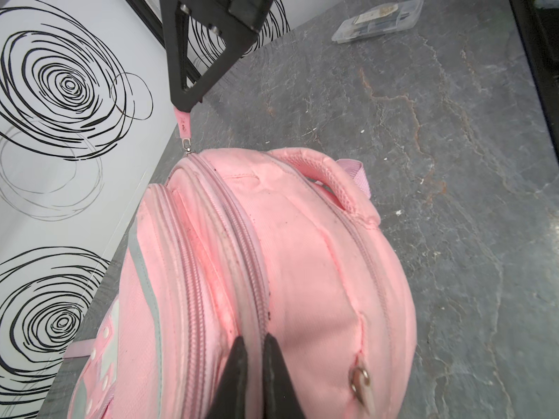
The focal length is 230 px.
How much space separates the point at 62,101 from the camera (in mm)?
493

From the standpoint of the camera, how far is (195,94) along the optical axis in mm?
180

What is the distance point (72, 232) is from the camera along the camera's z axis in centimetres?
49.5

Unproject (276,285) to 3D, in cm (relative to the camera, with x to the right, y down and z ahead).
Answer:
(-0.2, 3.1, 10.4)

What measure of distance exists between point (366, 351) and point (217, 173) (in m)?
0.107

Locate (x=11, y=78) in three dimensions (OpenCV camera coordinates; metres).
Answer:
(-0.543, -0.249, 0.423)

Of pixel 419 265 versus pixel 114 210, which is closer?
pixel 419 265

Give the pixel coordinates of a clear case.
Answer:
[376, 16]

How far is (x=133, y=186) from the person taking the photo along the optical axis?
61.3cm

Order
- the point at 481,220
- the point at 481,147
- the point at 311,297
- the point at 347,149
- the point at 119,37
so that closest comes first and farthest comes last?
1. the point at 311,297
2. the point at 481,220
3. the point at 481,147
4. the point at 347,149
5. the point at 119,37

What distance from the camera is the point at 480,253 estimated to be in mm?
215

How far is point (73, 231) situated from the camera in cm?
49.7

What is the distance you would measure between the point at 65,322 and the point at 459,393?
0.684 metres

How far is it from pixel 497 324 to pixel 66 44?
85.3cm

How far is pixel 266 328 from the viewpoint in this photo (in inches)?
3.67

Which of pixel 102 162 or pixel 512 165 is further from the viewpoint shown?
pixel 102 162

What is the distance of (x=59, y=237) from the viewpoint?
18.70 inches

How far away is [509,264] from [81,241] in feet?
2.362
